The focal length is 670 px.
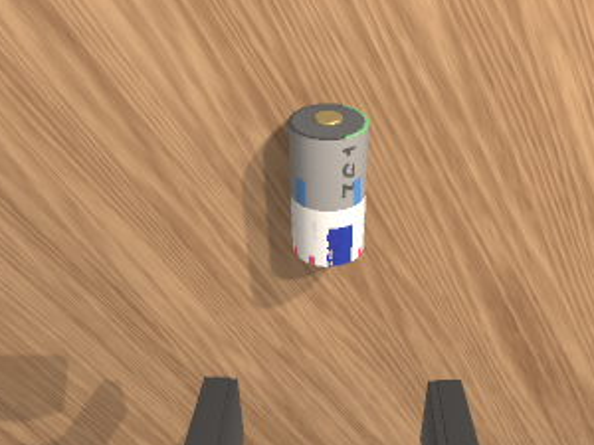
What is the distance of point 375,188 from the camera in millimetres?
248

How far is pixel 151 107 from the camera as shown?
23.4 centimetres

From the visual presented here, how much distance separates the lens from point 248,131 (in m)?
0.237

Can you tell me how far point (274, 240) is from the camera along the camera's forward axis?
0.863 feet

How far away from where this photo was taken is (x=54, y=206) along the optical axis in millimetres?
258

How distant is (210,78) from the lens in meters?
0.227

